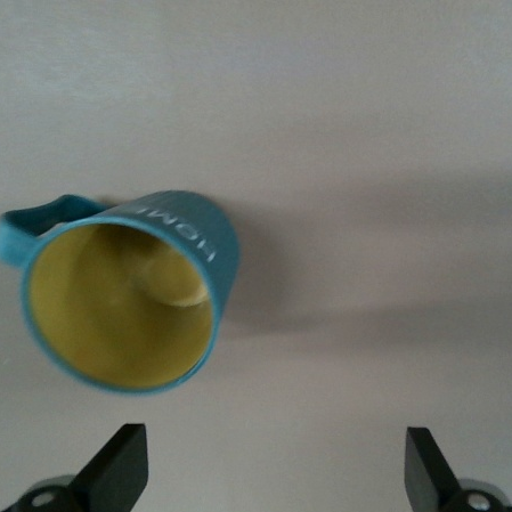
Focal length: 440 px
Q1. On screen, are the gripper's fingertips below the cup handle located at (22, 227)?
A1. yes

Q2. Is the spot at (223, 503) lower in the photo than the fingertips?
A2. yes

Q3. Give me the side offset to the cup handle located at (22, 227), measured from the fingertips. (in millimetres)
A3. left 119 millimetres

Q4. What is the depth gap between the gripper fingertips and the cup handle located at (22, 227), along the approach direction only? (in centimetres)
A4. 4.5 centimetres

